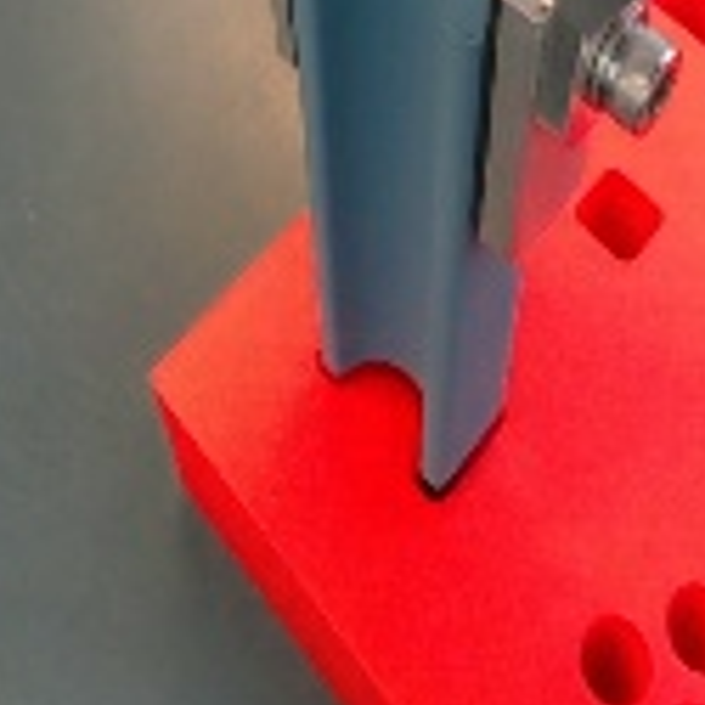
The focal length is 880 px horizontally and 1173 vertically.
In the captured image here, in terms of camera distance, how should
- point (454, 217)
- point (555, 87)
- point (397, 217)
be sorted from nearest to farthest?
1. point (555, 87)
2. point (454, 217)
3. point (397, 217)

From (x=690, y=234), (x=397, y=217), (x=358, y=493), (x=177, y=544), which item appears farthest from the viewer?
(x=177, y=544)

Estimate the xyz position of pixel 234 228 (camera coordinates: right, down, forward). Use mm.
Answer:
(-39, -31, 288)

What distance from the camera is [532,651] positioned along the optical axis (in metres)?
0.186

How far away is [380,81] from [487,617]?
90mm

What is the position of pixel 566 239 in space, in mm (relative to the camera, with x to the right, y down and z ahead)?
(56, -22, 226)

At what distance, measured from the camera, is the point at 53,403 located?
10.45 inches

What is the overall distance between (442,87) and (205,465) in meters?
0.111

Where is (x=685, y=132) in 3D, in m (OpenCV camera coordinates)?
(0.092, -0.046, 0.239)

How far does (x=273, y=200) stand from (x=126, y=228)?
0.048 meters

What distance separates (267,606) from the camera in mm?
241

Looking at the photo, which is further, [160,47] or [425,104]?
[160,47]

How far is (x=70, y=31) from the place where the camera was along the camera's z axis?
323 millimetres

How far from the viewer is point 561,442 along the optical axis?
204mm

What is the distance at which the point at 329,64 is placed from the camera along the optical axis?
0.148 m

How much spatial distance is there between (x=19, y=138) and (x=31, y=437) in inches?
3.49

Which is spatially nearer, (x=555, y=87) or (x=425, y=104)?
(x=555, y=87)

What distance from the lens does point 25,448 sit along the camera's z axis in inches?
10.23

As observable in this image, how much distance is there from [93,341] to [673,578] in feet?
0.574

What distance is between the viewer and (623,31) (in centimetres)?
10.7

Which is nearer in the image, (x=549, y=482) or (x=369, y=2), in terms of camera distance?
(x=369, y=2)

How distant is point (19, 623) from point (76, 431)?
4.4cm

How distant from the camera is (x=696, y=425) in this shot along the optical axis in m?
0.205
